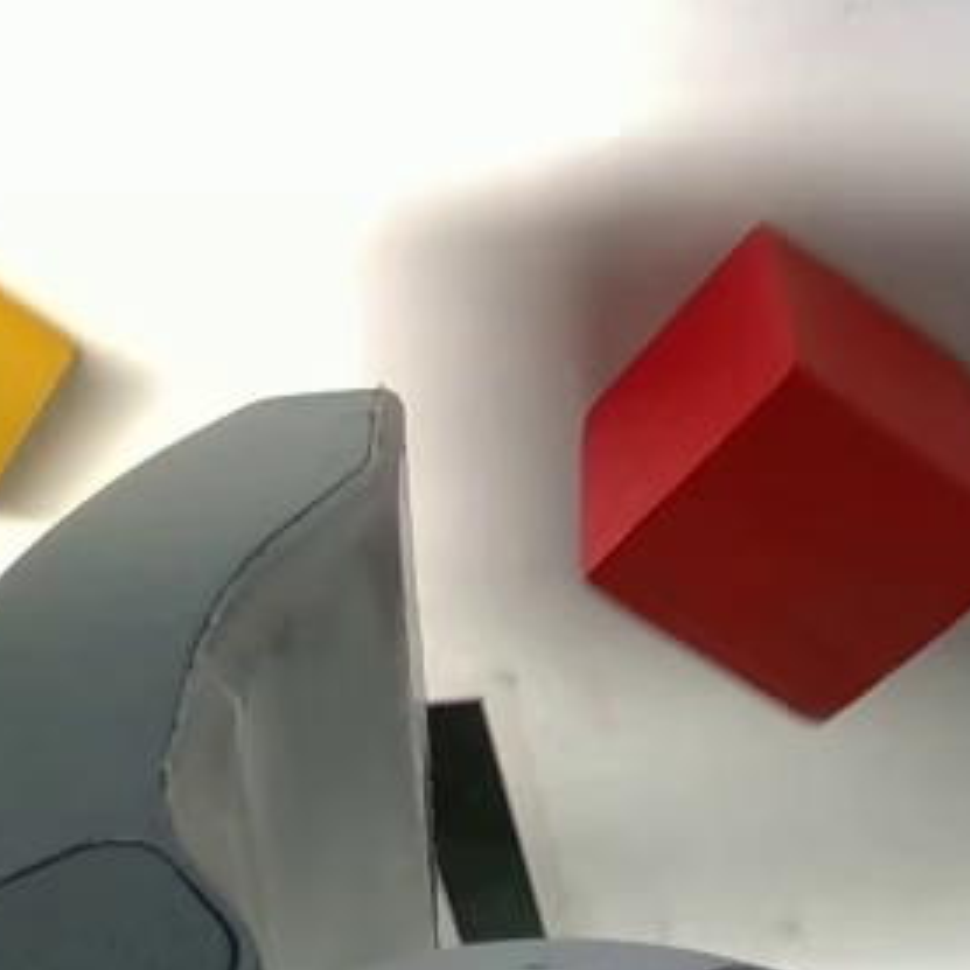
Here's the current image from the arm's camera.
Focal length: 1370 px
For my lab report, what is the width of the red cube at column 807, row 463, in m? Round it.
0.06 meters.
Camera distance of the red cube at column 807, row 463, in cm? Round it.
16 centimeters.
